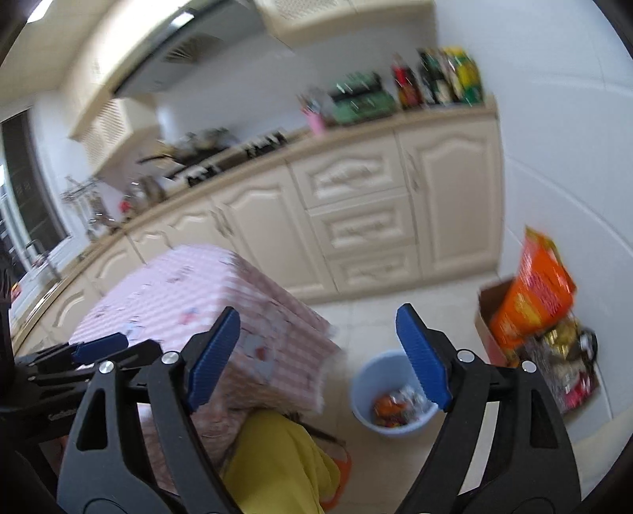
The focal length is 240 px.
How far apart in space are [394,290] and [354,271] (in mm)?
222

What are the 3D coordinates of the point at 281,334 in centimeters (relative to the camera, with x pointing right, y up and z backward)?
(-5.9, -14.2, -35.9)

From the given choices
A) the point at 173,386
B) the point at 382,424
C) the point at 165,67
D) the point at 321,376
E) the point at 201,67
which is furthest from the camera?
the point at 201,67

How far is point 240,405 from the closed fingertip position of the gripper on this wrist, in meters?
0.299

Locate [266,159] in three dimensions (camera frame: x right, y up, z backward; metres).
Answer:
(-0.192, 0.309, -0.860)

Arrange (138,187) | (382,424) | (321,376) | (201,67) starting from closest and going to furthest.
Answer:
1. (321,376)
2. (382,424)
3. (201,67)
4. (138,187)

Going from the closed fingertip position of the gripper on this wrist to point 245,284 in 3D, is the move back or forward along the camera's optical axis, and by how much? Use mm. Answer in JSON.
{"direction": "forward", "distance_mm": 219}

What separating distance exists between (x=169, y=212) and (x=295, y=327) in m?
1.032

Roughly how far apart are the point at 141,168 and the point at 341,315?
6.256 ft

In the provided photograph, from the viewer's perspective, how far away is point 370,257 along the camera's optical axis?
1022 mm

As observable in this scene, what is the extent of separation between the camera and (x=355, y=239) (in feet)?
3.237

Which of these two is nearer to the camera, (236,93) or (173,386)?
(173,386)

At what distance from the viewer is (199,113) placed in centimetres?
130.5

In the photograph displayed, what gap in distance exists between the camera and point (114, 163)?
4.861 feet

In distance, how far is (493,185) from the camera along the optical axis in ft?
2.473

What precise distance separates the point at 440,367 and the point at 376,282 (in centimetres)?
106.2

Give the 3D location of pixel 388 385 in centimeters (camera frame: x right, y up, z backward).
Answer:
(22.2, -45.5, -66.6)

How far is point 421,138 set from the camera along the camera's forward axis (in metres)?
0.728

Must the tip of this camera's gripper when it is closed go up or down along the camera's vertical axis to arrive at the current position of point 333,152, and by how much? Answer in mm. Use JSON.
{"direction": "up", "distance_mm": 352}

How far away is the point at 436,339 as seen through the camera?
0.270 ft

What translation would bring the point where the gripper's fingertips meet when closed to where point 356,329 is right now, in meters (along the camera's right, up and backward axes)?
(0.169, -0.350, -0.916)

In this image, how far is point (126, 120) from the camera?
41.87 inches

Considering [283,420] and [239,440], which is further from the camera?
[283,420]

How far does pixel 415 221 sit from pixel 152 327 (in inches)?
35.31

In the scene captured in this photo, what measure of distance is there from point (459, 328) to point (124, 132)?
7.132ft

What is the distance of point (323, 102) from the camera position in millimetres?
1147
